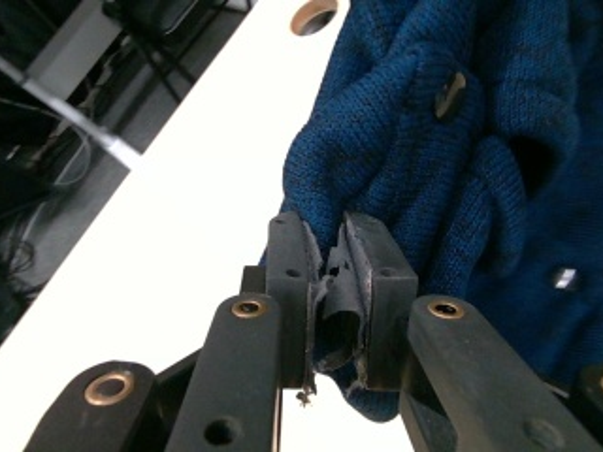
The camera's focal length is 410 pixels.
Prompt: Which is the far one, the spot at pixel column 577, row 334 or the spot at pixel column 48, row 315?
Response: Probably the spot at pixel column 48, row 315.

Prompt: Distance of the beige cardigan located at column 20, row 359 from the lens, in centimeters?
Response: I don't see a beige cardigan.

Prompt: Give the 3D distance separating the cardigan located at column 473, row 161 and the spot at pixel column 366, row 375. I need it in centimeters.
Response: I get 5.8 cm.

